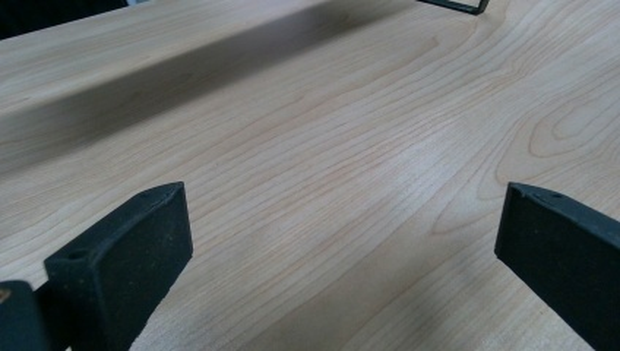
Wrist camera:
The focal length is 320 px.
(1) How far away from the viewer does the spot at (225, 255) sit? No need to be exact. Don't use digits.
Solution: one hundred fifty millimetres
(2) distance camera the spot at (231, 256)
No need to be exact. Don't use digits.
Solution: one hundred fifty millimetres
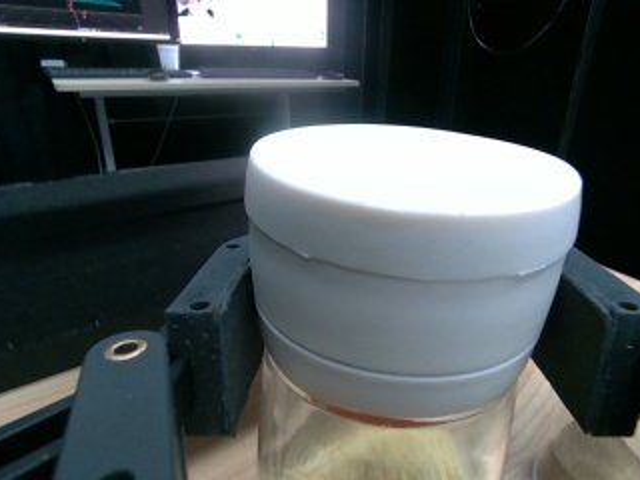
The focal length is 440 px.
(3) How far away from the viewer does the spot at (207, 83) sit? No need to be exact. Don't use digits.
Solution: one thousand three hundred forty-nine millimetres
(4) distance camera the spot at (1, 105)
No need to be exact. Don't use digits.
Solution: one thousand five hundred sixty-three millimetres
